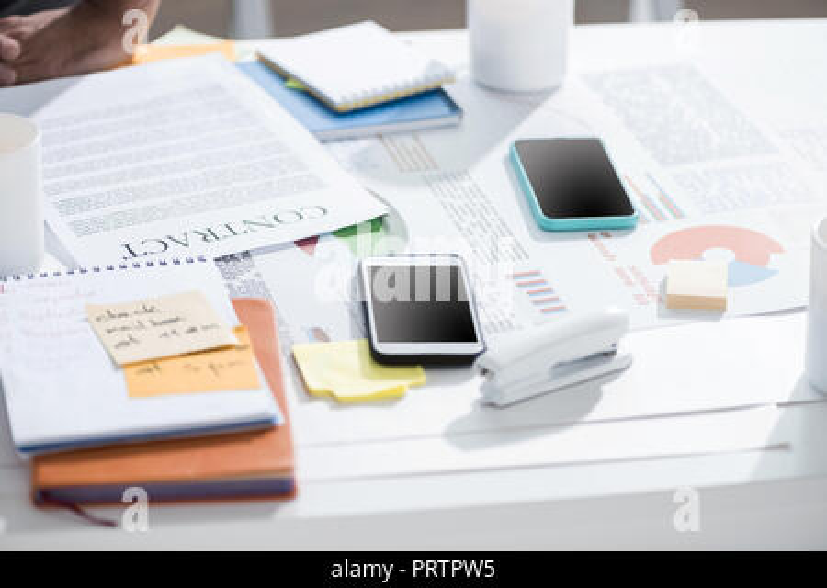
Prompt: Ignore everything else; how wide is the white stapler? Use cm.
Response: ~4 centimetres

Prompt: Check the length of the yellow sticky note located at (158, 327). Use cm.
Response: ~8 centimetres

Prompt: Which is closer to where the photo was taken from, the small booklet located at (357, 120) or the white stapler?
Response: the white stapler

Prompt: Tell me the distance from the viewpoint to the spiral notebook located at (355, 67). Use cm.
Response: ~139 centimetres

